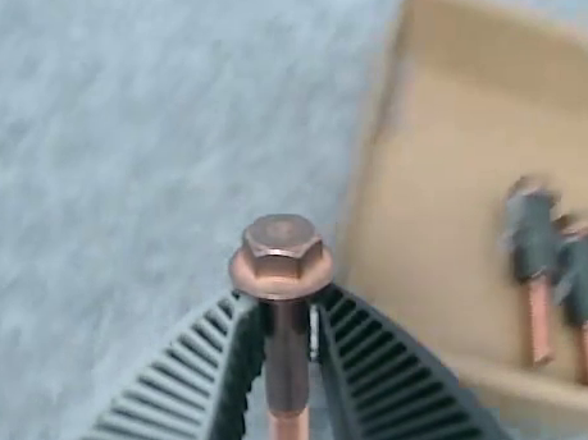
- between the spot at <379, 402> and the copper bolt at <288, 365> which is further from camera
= copper bolt at <288, 365>
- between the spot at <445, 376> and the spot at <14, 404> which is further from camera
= spot at <14, 404>
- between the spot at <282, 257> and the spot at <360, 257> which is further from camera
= spot at <360, 257>
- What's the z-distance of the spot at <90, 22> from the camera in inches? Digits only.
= 9.8
